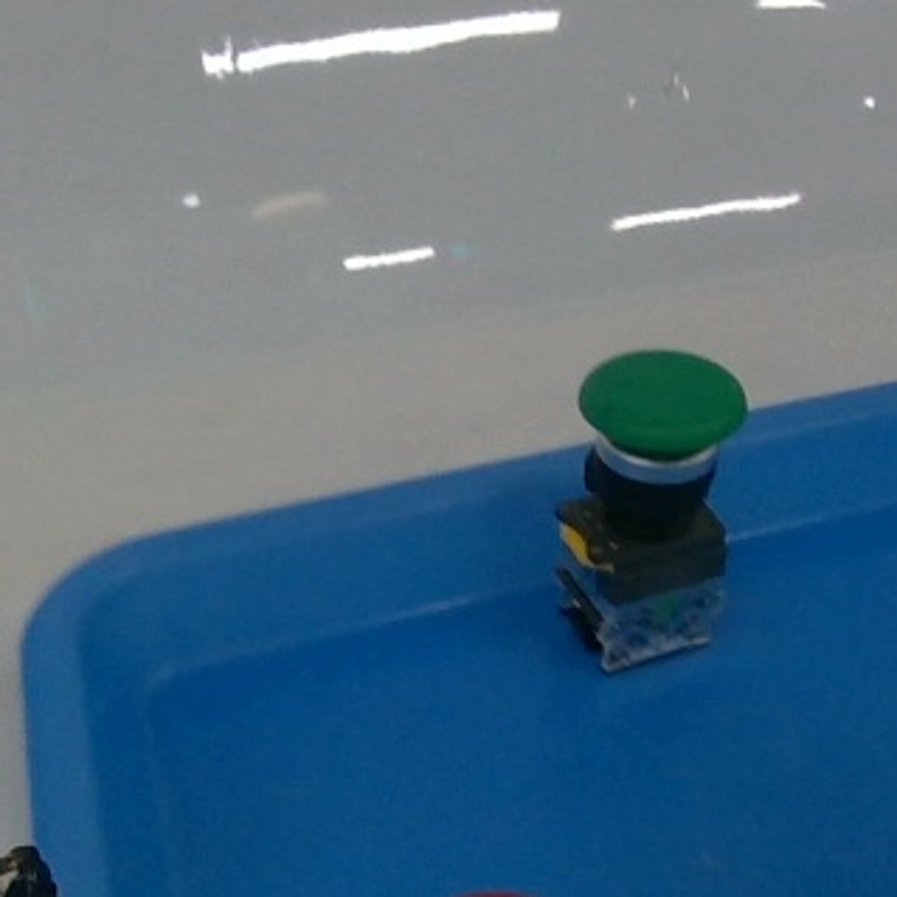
How wide do my fingers need to spread to hold the green button near x=665, y=403?
=> roughly 3.8 cm
